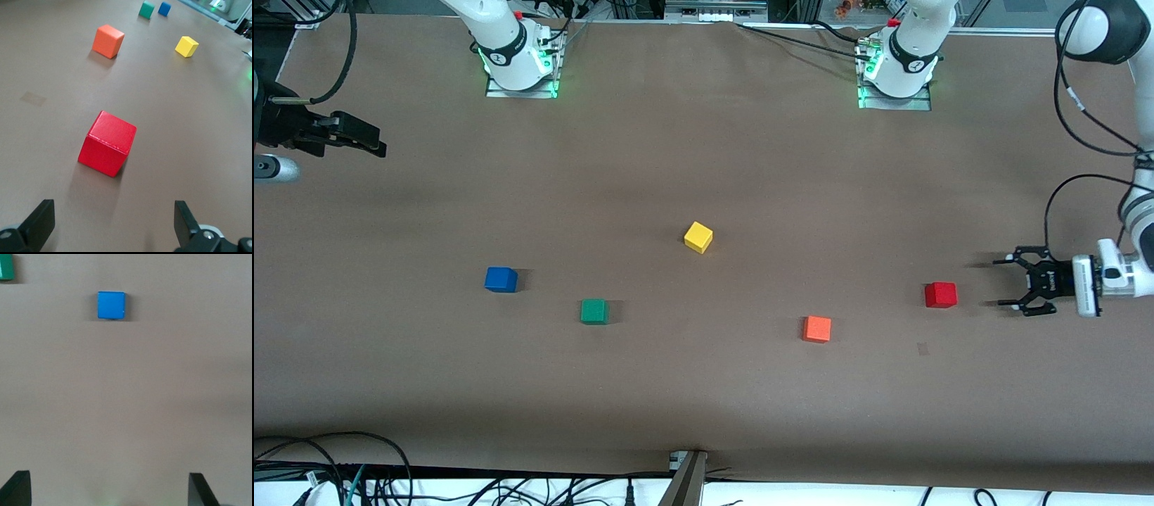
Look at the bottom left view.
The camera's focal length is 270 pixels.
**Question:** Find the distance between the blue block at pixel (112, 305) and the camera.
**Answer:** About 51.1 cm

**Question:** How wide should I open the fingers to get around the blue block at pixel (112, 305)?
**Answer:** About 5.4 cm

